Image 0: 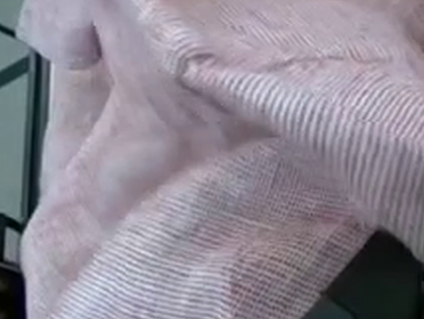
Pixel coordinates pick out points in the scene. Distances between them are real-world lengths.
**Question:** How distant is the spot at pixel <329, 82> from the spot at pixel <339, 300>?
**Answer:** 3.7 centimeters.

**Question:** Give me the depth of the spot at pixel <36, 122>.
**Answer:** 50.8 centimeters.

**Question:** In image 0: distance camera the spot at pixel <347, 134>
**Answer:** 9.2 centimeters.

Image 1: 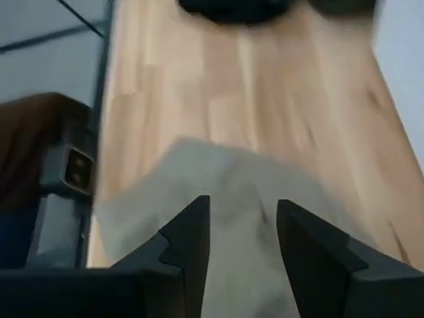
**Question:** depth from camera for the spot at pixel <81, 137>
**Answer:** 33.6 centimeters.

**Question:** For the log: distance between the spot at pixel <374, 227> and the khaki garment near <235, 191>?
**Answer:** 12.4 centimeters.

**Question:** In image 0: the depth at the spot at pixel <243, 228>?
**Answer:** 11.6 centimeters.

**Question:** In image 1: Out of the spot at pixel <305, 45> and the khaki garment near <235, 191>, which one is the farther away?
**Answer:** The spot at pixel <305, 45>.

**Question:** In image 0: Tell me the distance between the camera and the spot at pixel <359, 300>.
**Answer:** 7.3 centimeters.

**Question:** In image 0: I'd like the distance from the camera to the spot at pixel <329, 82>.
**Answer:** 9.8 centimeters.

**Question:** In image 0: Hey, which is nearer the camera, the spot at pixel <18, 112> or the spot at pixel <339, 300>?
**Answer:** The spot at pixel <339, 300>.

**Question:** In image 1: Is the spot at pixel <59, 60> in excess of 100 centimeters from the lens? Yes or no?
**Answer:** Yes.

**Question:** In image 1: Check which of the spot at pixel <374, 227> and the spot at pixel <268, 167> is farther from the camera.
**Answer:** The spot at pixel <268, 167>.

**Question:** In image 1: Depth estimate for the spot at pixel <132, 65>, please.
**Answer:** 39.9 centimeters.

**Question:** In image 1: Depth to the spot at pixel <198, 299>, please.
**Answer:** 7.9 centimeters.

